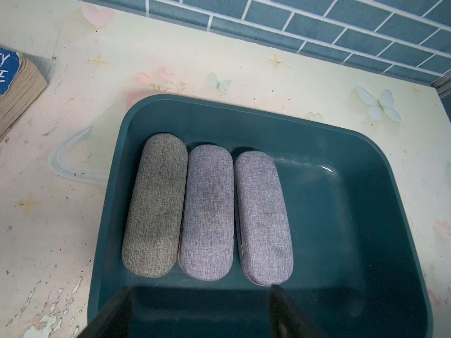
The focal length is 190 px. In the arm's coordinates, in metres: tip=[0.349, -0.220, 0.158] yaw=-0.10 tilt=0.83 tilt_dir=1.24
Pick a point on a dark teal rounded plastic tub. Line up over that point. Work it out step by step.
Dark teal rounded plastic tub: at (355, 283)
Going straight down, the gripper lands at: (174, 266)
Gap right in the picture ≈ 0.251 m
Gap up in the picture ≈ -0.026 m
Picture right, in the arm's axes = (cos(yaw), sin(yaw)) = (cos(-0.10), sin(-0.10)) = (0.995, -0.100)
Picture up, in the arm's axes = (-sin(yaw), cos(yaw)) = (0.100, 0.995)
Move = gap right · picture right + gap up · picture up = 0.251 · (0.995, -0.100) + (-0.026) · (0.100, 0.995) = (0.247, -0.051) m
Goal = tip + move = (0.349, -0.220) + (0.247, -0.051) = (0.596, -0.271) m
Length of the move = √(0.247² + (-0.051)²) = 0.252 m
Lined up before the move (within 0.02 m)? 0.252 ≥ 0.02, so no
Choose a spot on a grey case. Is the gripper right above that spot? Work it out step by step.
Grey case: at (154, 217)
Going straight down, the gripper lands at: (174, 266)
Gap right in the picture ≈ -0.025 m
Gap up in the picture ≈ 0.047 m
Picture right, in the arm's axes = (cos(yaw), sin(yaw)) = (cos(-0.10), sin(-0.10)) = (0.995, -0.100)
Picture up, in the arm's axes = (-sin(yaw), cos(yaw)) = (0.100, 0.995)
Move = gap right · picture right + gap up · picture up = -0.025 · (0.995, -0.100) + 0.047 · (0.100, 0.995) = (-0.020, 0.049) m
Goal = tip + move = (0.349, -0.220) + (-0.020, 0.049) = (0.329, -0.171) m
Length of the move = √((-0.020)² + 0.049²) = 0.053 m
Lined up (within 0.02 m)? 0.053 ≥ 0.02, so no
